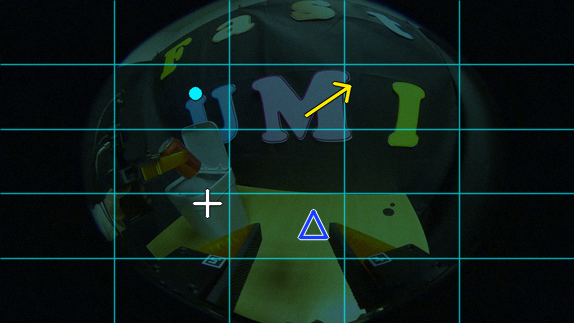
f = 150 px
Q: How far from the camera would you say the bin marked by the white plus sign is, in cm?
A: 36.4
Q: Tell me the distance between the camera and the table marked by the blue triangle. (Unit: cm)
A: 56.2
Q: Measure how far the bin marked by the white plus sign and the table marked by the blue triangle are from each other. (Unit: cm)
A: 43.0
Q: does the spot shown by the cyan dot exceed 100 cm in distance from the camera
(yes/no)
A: No.
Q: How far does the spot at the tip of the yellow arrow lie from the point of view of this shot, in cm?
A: 43.6
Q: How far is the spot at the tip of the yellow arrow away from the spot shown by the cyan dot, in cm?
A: 74.5
